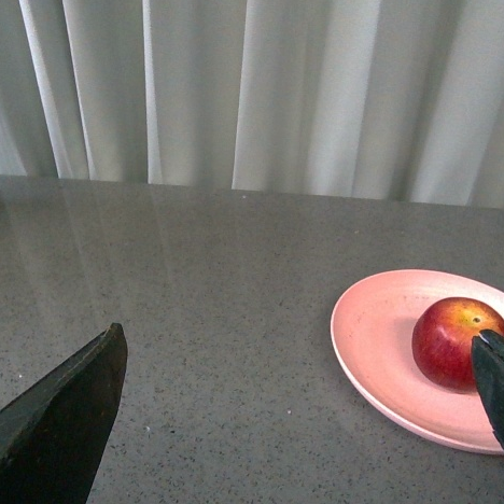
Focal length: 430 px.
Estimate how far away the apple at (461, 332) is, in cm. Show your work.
Actual size ≈ 8.1 cm
Opposite edges: (429, 377), (483, 302)
Size in pixels = √((483 - 429)² + (377 - 302)²) = 92 px
Distance = focal length · actual size / size in pixels = 430 · 8.1 / 92 = 37.9 cm
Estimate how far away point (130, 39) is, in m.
0.646
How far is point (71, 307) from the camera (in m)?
0.479
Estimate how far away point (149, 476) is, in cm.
31.4
